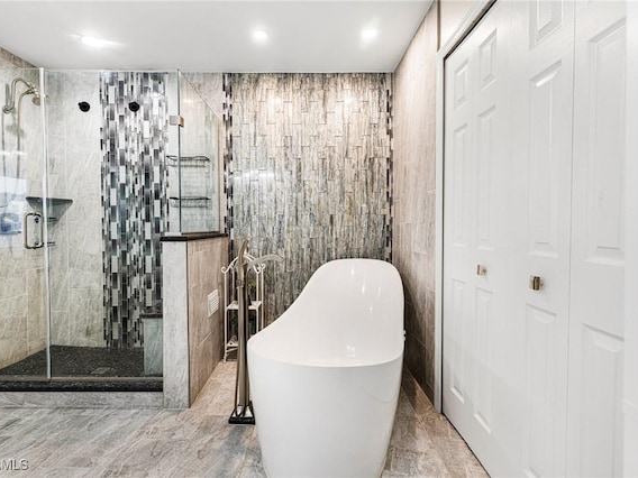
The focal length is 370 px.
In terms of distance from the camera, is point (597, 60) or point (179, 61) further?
point (179, 61)

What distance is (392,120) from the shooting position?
11.0 feet

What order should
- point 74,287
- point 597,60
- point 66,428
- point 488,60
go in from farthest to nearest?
1. point 74,287
2. point 66,428
3. point 488,60
4. point 597,60

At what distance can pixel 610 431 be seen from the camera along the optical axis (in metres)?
0.99

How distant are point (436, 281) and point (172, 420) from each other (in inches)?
68.9

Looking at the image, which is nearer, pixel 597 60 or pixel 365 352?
pixel 597 60

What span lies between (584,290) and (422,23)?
2.14 m

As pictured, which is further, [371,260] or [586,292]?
[371,260]

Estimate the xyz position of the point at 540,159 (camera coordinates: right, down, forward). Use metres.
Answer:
(0.76, -0.27, 1.28)

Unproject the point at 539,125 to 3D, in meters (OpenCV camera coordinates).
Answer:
(0.76, -0.39, 1.28)

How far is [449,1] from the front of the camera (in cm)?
202

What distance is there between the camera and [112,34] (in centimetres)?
261

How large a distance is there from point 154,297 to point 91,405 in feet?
2.40

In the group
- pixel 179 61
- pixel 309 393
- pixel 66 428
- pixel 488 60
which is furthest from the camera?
pixel 179 61

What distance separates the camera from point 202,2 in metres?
2.24

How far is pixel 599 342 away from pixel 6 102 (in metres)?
3.38

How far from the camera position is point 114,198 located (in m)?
2.51

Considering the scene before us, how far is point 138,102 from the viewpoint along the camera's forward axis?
2491 mm

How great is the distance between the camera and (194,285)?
95.4 inches

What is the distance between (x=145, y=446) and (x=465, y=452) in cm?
159

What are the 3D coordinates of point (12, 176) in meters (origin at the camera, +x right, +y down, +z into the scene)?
(-2.06, -0.42, 2.43)

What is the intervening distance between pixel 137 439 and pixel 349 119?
9.38 feet

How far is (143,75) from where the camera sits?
246cm
